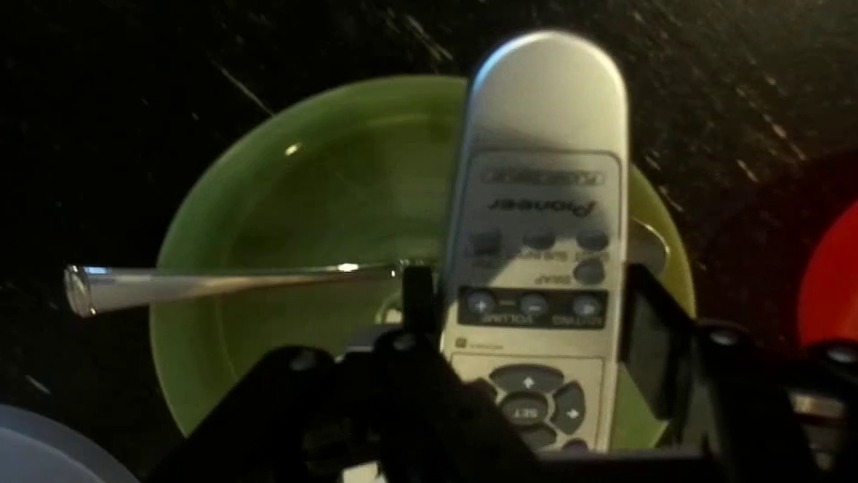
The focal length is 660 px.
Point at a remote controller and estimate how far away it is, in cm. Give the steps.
Pixel: (536, 239)
Opposite edges: (448, 232), (625, 246)
Size in pixels = √((625 - 448)² + (246 - 232)²) = 178 px
Real size ≈ 4.1 cm
Depth = focal length × real size / size in pixels = 660 × 4.1 / 178 = 15.2 cm
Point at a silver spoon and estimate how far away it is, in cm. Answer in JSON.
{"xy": [106, 289], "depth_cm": 22.5}
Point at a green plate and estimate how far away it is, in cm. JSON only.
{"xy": [319, 194], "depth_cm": 23.2}
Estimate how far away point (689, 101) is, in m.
0.220
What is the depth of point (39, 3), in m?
0.214
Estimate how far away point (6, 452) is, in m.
0.242
